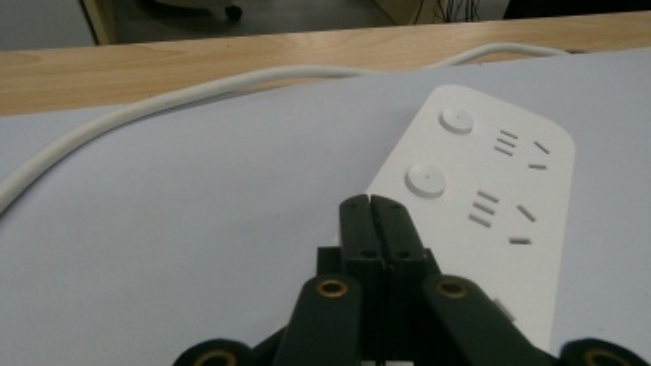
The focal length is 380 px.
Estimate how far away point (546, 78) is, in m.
0.26
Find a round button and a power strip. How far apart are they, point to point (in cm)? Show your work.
Round button: pixel (423, 177), depth: about 13.4 cm
Power strip: pixel (476, 170), depth: about 14.3 cm
Gap across the image: about 2.3 cm
Depth gap = 14.3 - 13.4 = 0.9 cm
Straight-line distance = sqrt(gap across the image^2 + depth gap^2) = sqrt(2.3^2 + 0.9^2) = 2.5 cm
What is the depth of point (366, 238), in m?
0.09
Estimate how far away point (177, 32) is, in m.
1.45
